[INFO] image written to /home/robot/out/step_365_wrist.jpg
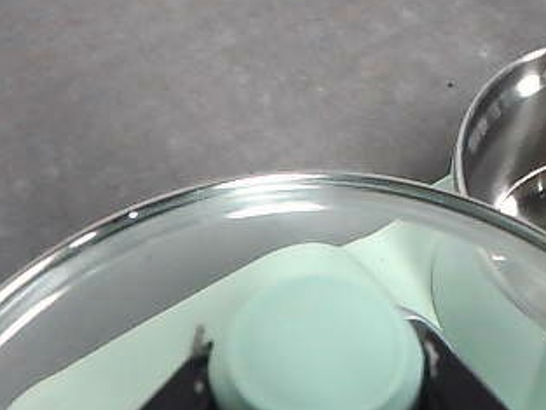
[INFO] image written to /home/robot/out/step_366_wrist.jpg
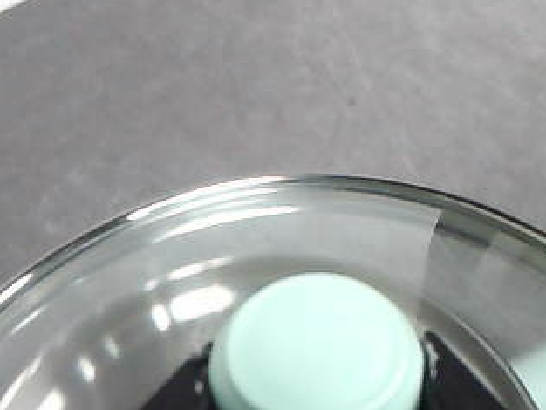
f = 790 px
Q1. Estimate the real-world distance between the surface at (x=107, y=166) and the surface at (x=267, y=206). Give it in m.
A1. 0.331

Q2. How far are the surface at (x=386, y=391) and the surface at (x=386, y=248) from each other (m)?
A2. 0.096

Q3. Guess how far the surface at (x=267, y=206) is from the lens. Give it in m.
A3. 0.197

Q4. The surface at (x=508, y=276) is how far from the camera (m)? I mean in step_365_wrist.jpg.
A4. 0.186

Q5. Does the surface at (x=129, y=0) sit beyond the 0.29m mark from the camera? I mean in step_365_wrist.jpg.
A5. Yep

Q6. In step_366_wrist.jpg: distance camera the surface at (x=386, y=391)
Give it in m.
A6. 0.095

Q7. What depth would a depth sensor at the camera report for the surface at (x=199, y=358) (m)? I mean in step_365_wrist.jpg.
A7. 0.114

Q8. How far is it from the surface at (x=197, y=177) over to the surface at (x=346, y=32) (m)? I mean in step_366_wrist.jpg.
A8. 0.192

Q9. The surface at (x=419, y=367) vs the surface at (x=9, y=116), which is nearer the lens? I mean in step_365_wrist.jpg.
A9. surface at (x=419, y=367)

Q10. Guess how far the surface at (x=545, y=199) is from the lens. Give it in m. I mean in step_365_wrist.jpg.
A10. 0.356

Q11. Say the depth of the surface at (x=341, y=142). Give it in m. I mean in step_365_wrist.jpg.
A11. 0.489

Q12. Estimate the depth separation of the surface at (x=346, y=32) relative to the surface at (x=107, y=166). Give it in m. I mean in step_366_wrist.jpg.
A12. 0.102

